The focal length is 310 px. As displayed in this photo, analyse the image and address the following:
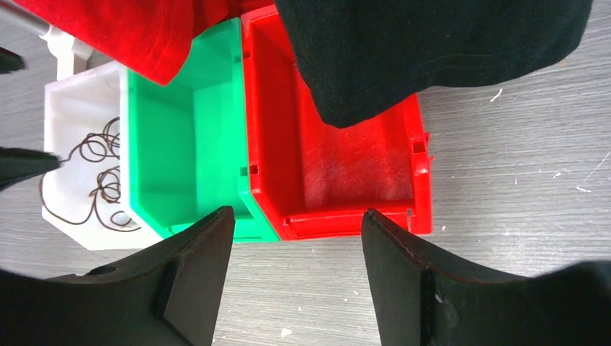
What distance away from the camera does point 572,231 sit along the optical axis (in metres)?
0.218

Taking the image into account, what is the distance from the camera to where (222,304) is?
0.317 metres

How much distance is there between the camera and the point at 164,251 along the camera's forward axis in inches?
3.52

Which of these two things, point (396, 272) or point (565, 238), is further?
point (565, 238)

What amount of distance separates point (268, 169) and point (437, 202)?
5.45 inches

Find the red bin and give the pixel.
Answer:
(346, 169)

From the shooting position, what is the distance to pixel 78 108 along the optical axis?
347 millimetres

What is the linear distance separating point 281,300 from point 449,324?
0.831 ft

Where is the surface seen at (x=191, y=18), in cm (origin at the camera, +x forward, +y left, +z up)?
(18.2, 6.5, 9.3)

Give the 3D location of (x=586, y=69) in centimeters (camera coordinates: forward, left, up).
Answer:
(22.2, -20.5, 7.7)

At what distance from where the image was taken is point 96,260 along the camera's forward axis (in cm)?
38.9

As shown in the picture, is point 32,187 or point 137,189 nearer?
point 137,189

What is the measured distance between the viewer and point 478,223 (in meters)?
0.239

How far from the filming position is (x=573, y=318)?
3.8 centimetres

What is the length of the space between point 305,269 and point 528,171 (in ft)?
0.647

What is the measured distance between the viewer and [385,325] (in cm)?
10.8

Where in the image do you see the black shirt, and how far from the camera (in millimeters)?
[433,50], 100 millimeters

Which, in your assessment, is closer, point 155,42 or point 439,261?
point 439,261

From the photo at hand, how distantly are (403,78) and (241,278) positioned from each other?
263mm
